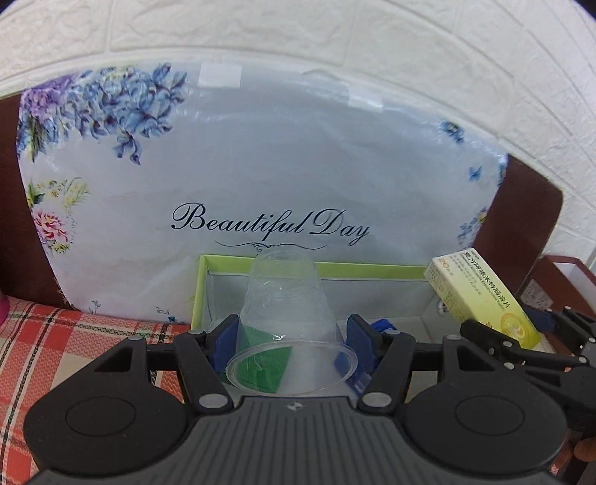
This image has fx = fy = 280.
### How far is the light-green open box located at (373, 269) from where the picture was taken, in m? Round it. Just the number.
0.27

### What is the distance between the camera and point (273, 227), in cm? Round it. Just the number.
23

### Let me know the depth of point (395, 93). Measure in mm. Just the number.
193

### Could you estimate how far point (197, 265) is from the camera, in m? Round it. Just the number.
0.24

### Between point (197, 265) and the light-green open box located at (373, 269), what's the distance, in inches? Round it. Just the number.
7

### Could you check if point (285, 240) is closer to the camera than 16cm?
No.

